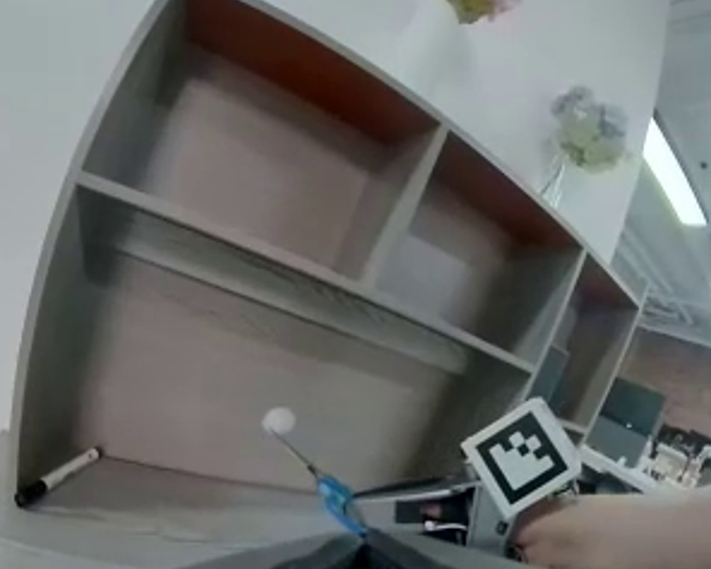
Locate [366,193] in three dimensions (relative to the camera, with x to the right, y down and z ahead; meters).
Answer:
(0.014, -0.121, 0.486)

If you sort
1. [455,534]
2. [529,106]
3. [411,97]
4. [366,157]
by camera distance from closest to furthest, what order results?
[455,534]
[411,97]
[366,157]
[529,106]

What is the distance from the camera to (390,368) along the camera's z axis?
54.4cm

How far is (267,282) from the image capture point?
44.7 centimetres

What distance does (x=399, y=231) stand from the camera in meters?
0.391

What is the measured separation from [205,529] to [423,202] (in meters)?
0.523

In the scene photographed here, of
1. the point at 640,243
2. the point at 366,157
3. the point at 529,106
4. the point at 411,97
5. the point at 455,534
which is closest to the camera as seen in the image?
the point at 455,534

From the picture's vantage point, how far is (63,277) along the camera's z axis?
295mm

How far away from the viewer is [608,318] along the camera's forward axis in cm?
62.3

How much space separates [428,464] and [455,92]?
61.5 cm

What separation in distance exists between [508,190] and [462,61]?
253 millimetres

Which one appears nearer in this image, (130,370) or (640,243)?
(130,370)

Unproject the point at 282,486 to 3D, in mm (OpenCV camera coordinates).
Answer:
(-115, 306, 492)

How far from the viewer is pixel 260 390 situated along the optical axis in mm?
469

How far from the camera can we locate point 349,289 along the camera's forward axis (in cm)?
36.8

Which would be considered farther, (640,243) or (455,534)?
(640,243)

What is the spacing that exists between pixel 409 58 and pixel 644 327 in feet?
15.730

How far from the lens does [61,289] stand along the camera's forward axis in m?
0.297

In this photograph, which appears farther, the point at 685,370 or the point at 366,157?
the point at 685,370

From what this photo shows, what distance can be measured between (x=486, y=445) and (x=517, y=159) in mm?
523

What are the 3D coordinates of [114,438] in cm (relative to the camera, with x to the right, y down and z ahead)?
(-31.8, 18.7, 39.2)

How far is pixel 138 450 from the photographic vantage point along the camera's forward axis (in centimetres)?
40.5

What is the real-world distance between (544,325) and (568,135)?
33.7cm
